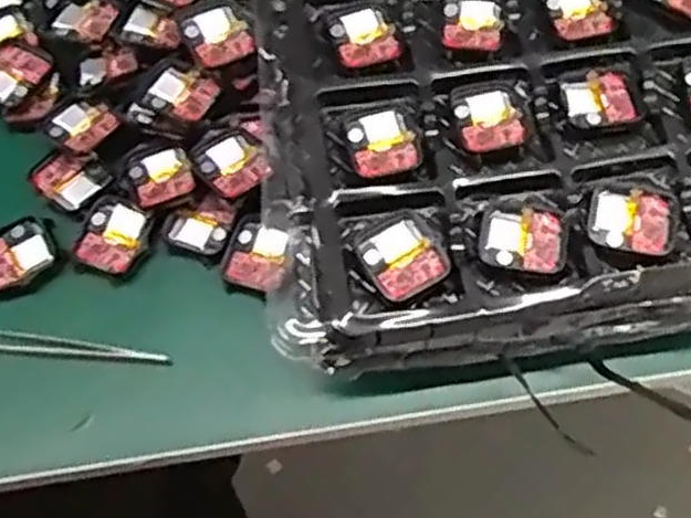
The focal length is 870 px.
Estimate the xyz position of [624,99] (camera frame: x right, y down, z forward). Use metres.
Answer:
(0.148, -0.084, 0.448)

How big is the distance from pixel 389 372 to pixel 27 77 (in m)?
0.282

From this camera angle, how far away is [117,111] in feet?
1.658

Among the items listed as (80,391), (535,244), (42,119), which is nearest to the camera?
(535,244)

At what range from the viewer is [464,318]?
0.401 m

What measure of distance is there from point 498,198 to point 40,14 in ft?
1.059

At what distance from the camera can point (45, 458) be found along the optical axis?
1.486ft

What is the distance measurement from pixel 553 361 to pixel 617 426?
2.675 feet

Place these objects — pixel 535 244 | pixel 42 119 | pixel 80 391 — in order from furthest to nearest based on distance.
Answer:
pixel 42 119 > pixel 80 391 > pixel 535 244

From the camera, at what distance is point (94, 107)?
51.7 centimetres

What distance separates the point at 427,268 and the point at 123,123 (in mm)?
200

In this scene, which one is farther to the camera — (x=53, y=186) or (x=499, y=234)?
(x=53, y=186)

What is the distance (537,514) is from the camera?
122.0cm

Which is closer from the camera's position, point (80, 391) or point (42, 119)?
point (80, 391)

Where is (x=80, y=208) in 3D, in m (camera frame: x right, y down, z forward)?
(-0.147, -0.028, 0.498)

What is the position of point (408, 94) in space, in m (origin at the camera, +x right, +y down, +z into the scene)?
(0.033, -0.087, 0.454)

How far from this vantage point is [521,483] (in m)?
1.216

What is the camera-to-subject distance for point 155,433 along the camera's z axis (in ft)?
1.495

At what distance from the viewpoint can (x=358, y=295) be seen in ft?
1.361

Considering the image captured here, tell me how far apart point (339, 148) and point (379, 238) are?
56mm

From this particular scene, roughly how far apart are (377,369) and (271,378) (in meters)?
0.057

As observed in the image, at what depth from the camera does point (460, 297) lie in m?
0.405

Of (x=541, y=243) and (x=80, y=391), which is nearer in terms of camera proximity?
(x=541, y=243)
